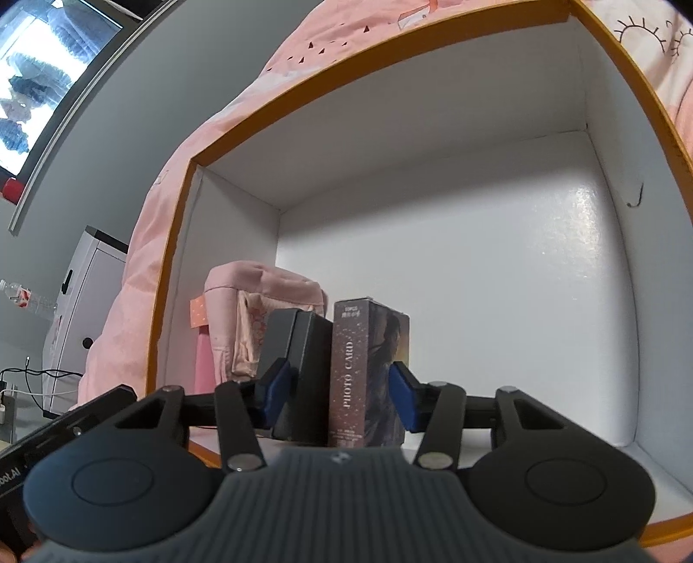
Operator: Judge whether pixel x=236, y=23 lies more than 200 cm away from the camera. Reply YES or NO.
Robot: NO.
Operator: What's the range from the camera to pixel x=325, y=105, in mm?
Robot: 179
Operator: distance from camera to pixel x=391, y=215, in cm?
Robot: 24.2
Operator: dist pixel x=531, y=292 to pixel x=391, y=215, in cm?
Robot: 12.0
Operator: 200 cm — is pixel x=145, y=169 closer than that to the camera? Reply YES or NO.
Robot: YES.
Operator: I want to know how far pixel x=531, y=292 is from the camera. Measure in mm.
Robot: 170
